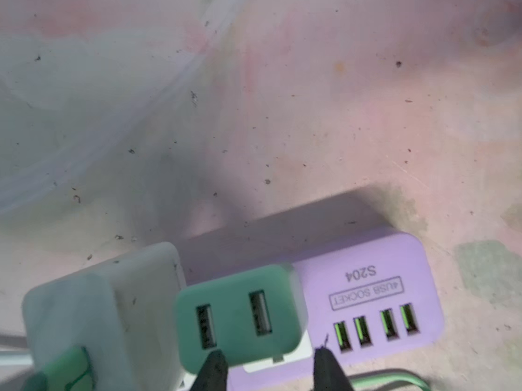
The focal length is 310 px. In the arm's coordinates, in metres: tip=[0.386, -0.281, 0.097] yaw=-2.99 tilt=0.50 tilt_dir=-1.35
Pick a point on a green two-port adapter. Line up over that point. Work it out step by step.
Green two-port adapter: pixel (239, 317)
Where the gripper would land: (271, 340)
Gap right in the image ≈ -0.010 m
Gap up in the image ≈ 0.007 m
Image right, in the arm's axes = (cos(yaw), sin(yaw)) = (cos(-2.99), sin(-2.99)) = (-0.989, -0.151)
Image up, in the arm's axes = (-sin(yaw), cos(yaw)) = (0.151, -0.989)
Move = gap right · image right + gap up · image up = -0.010 · (-0.989, -0.151) + 0.007 · (0.151, -0.989) = (0.011, -0.005) m
Target = tip + move = (0.386, -0.281) + (0.011, -0.005) = (0.397, -0.286) m
Length of the move = √(0.011² + (-0.005)²) = 0.012 m
Lined up to begin with (within 0.02 m)? 0.012 < 0.02, so yes
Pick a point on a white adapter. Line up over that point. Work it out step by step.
White adapter: pixel (108, 327)
Where the gripper would land: (271, 340)
Gap right in the image ≈ -0.048 m
Gap up in the image ≈ 0.007 m
Image right, in the arm's axes = (cos(yaw), sin(yaw)) = (cos(-2.99), sin(-2.99)) = (-0.989, -0.151)
Image up, in the arm's axes = (-sin(yaw), cos(yaw)) = (0.151, -0.989)
Move = gap right · image right + gap up · image up = -0.048 · (-0.989, -0.151) + 0.007 · (0.151, -0.989) = (0.049, 0.000) m
Target = tip + move = (0.386, -0.281) + (0.049, 0.000) = (0.435, -0.281) m
Length of the move = √(0.049² + 0.000²) = 0.049 m
Lined up to begin with (within 0.02 m)? 0.049 ≥ 0.02, so no
